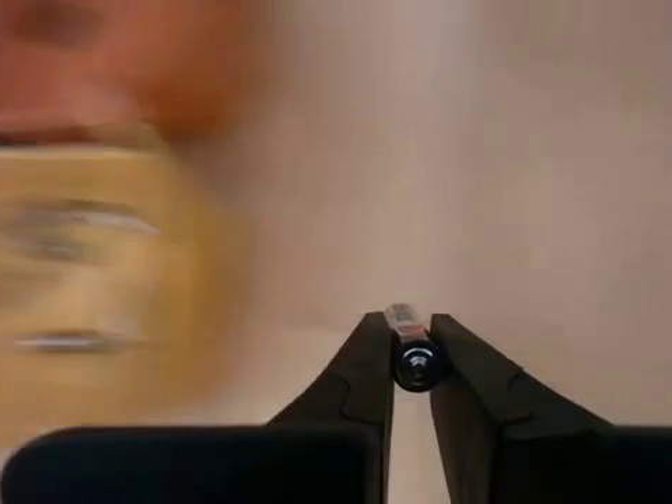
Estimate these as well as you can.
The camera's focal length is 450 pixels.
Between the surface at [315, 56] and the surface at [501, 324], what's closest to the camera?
the surface at [501, 324]

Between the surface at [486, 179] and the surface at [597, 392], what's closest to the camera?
the surface at [597, 392]

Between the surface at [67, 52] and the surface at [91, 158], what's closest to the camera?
the surface at [91, 158]

